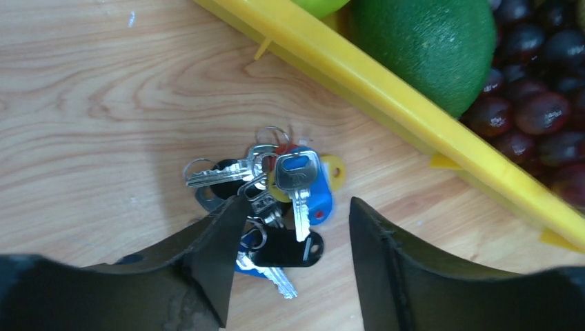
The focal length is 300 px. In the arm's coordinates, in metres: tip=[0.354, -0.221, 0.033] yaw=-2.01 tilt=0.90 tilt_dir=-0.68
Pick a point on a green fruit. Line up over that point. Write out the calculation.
Green fruit: pixel (429, 37)
Going straight down, the gripper lands at: (292, 201)
Offset right in the image ≈ 0.047 m
Offset up in the image ≈ 0.073 m
Image right, in the arm's axes = (cos(yaw), sin(yaw)) = (cos(-2.01), sin(-2.01)) = (-0.425, -0.905)
Image up, in the arm's axes = (-sin(yaw), cos(yaw)) = (0.905, -0.425)
Move = offset right · image right + offset up · image up = 0.047 · (-0.425, -0.905) + 0.073 · (0.905, -0.425) = (0.046, -0.074) m
Target = tip + move = (0.354, -0.221) + (0.046, -0.074) = (0.400, -0.295) m
Length of the move = √(0.046² + (-0.074)²) = 0.087 m
Lined up already (within 0.02 m)? 0.087 ≥ 0.02, so no
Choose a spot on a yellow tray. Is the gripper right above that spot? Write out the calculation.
Yellow tray: pixel (301, 38)
Going straight down, the gripper lands at: (292, 201)
Offset right in the image ≈ -0.010 m, ignoring height (the point only appears right of the landing spot because of the viewpoint)
Offset up in the image ≈ 0.065 m
Image right, in the arm's axes = (cos(yaw), sin(yaw)) = (cos(-2.01), sin(-2.01)) = (-0.425, -0.905)
Image up, in the arm's axes = (-sin(yaw), cos(yaw)) = (0.905, -0.425)
Move = offset right · image right + offset up · image up = -0.010 · (-0.425, -0.905) + 0.065 · (0.905, -0.425) = (0.063, -0.019) m
Target = tip + move = (0.354, -0.221) + (0.063, -0.019) = (0.417, -0.240) m
Length of the move = √(0.063² + (-0.019)²) = 0.066 m
Lined up (within 0.02 m)? 0.066 ≥ 0.02, so no
